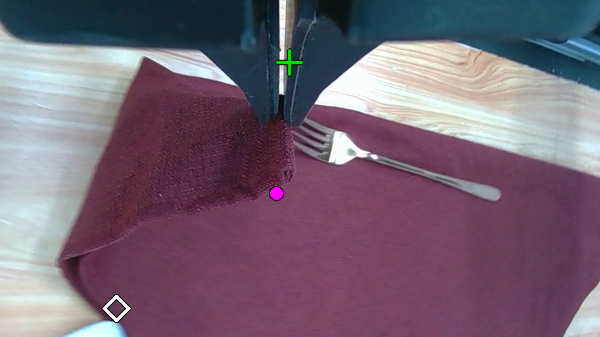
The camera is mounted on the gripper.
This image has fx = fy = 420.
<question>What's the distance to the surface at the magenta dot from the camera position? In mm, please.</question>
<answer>approx. 271 millimetres</answer>
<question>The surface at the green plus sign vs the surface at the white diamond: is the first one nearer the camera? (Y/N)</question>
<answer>Y</answer>
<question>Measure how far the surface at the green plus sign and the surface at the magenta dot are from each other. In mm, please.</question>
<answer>approx. 182 millimetres</answer>
